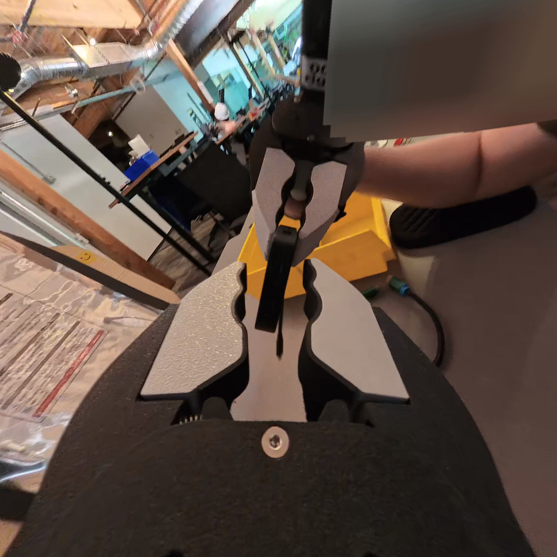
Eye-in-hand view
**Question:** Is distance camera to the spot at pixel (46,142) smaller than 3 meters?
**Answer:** nope

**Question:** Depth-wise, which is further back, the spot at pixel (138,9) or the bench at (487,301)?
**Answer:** the spot at pixel (138,9)

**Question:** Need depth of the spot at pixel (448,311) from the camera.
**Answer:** 0.295 meters

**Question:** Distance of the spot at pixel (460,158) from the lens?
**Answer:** 0.315 meters

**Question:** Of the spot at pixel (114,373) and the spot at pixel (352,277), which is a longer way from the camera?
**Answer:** the spot at pixel (352,277)

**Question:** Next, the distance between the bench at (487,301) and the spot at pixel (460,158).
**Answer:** 0.192 meters

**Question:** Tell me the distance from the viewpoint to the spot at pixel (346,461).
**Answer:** 0.047 meters

